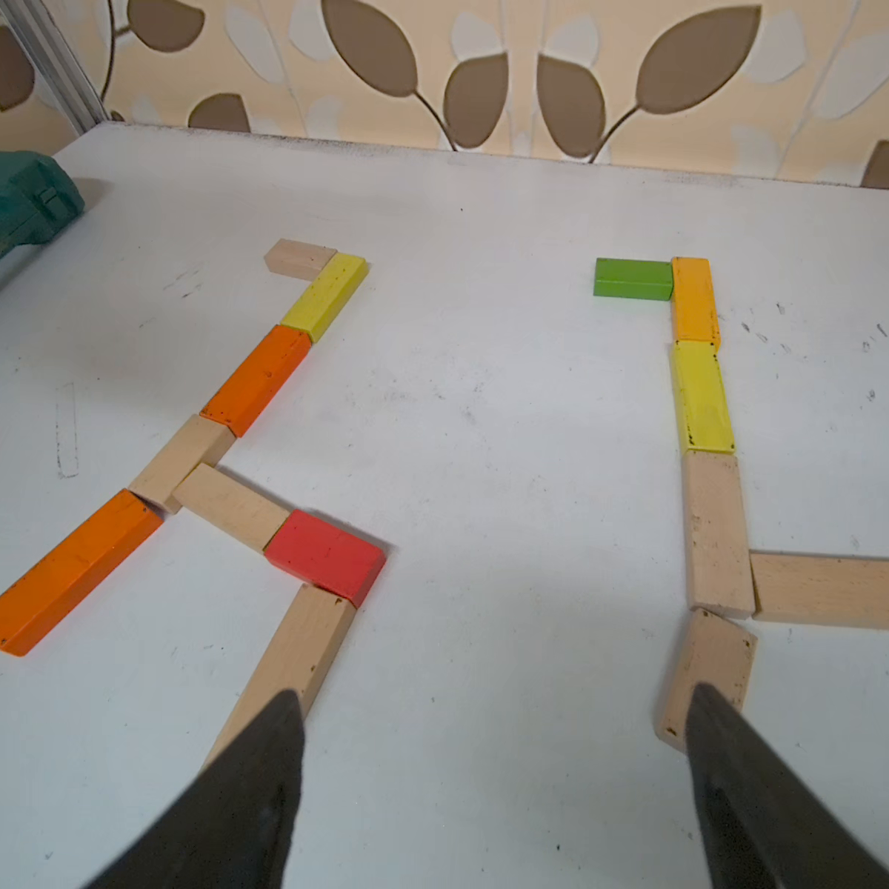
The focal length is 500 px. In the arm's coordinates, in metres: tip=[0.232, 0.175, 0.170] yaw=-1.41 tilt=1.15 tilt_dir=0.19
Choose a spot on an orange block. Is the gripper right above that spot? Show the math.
Orange block: pixel (18, 618)
Spot straight below the gripper: (503, 807)
Gap right in the picture ≈ -0.262 m
Gap up in the picture ≈ 0.075 m
Picture right, in the arm's axes = (cos(yaw), sin(yaw)) = (cos(-1.41), sin(-1.41)) = (0.160, -0.987)
Picture up, in the arm's axes = (-sin(yaw), cos(yaw)) = (0.987, 0.160)
Move = gap right · picture right + gap up · picture up = -0.262 · (0.160, -0.987) + 0.075 · (0.987, 0.160) = (0.032, 0.271) m
New position = tip + move = (0.232, 0.175) + (0.032, 0.271) = (0.264, 0.446) m
Distance to move = √(0.032² + 0.271²) = 0.273 m
Lined up (within 0.02 m)? 0.273 ≥ 0.02, so no
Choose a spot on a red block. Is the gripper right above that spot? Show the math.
Red block: pixel (315, 550)
Spot straight below the gripper: (503, 807)
Gap right in the picture ≈ -0.105 m
Gap up in the picture ≈ 0.110 m
Picture right, in the arm's axes = (cos(yaw), sin(yaw)) = (cos(-1.41), sin(-1.41)) = (0.160, -0.987)
Picture up, in the arm's axes = (-sin(yaw), cos(yaw)) = (0.987, 0.160)
Move = gap right · picture right + gap up · picture up = -0.105 · (0.160, -0.987) + 0.110 · (0.987, 0.160) = (0.092, 0.121) m
New position = tip + move = (0.232, 0.175) + (0.092, 0.121) = (0.324, 0.296) m
Distance to move = √(0.092² + 0.121²) = 0.152 m
Lined up (within 0.02 m)? 0.152 ≥ 0.02, so no
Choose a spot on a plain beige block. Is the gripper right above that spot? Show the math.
Plain beige block: pixel (873, 594)
Spot straight below the gripper: (503, 807)
Gap right in the picture ≈ 0.192 m
Gap up in the picture ≈ 0.084 m
Picture right, in the arm's axes = (cos(yaw), sin(yaw)) = (cos(-1.41), sin(-1.41)) = (0.160, -0.987)
Picture up, in the arm's axes = (-sin(yaw), cos(yaw)) = (0.987, 0.160)
Move = gap right · picture right + gap up · picture up = 0.192 · (0.160, -0.987) + 0.084 · (0.987, 0.160) = (0.114, -0.176) m
New position = tip + move = (0.232, 0.175) + (0.114, -0.176) = (0.346, -0.001) m
Distance to move = √(0.114² + (-0.176)²) = 0.210 m
Lined up (within 0.02 m)? 0.210 ≥ 0.02, so no
